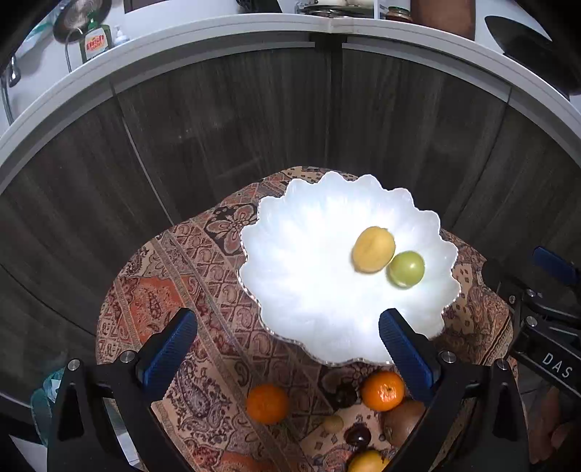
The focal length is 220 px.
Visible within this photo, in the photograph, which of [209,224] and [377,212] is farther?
[209,224]

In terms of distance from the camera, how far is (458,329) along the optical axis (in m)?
0.232

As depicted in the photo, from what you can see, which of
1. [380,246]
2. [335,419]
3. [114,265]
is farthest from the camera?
[114,265]

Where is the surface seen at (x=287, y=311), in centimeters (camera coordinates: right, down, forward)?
(-0.1, 7.7, 25.5)

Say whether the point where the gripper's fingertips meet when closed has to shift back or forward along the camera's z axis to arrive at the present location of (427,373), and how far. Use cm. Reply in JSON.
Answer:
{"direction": "back", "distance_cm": 7.3}

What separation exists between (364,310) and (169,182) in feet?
1.271

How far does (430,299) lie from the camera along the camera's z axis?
0.236 meters

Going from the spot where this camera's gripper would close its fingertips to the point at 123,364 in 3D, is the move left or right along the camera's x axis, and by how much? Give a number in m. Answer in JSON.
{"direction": "left", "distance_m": 0.060}

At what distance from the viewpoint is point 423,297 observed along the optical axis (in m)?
0.249

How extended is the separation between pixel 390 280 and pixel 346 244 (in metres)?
0.084

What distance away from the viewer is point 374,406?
0.176 metres

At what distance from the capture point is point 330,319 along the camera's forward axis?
26.1 centimetres

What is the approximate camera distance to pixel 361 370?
223 mm

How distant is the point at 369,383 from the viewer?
19.4 centimetres

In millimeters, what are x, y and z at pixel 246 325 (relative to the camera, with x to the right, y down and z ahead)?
(-53, 100, 267)

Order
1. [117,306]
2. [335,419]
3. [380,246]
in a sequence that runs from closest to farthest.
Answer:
[335,419]
[380,246]
[117,306]

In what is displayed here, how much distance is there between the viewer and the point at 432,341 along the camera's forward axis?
0.753ft

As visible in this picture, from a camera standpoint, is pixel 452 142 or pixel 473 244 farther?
pixel 473 244

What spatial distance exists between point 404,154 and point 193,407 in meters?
0.550

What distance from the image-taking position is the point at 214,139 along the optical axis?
1.204 feet

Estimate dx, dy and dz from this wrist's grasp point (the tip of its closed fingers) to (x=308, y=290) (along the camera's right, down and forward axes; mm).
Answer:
(27, 23, 157)

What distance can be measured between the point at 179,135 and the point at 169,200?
0.128m

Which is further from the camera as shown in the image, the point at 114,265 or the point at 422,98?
the point at 114,265

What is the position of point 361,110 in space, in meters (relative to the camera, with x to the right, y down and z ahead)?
(0.160, -0.297, 0.404)

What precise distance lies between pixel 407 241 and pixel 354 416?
0.249 meters

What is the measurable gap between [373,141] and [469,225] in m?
0.274

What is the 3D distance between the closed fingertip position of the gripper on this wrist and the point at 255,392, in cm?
13.3
